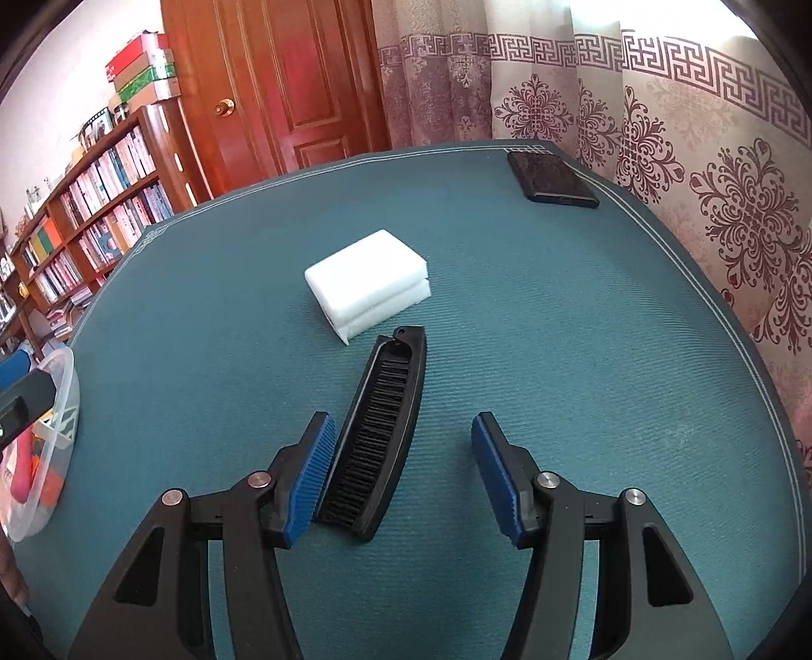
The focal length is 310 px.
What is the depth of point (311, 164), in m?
0.987
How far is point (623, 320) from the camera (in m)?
0.155
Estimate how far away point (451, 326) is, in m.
0.172
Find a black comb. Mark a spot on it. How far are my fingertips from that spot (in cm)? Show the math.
Where the fingertips would meet: pixel (403, 424), depth ≈ 12.9 cm
Black comb: pixel (376, 434), depth ≈ 12.9 cm
Forward = object depth - fingertip depth = 12.9 - 12.9 = 0.0 cm
Right of the fingertips ≈ -1.2 cm
Down from the fingertips ≈ 0.4 cm
Straight-line distance = √(forward² + right² + down²) = √(0.0² + (-1.2)² + 0.4²) = 1.3 cm
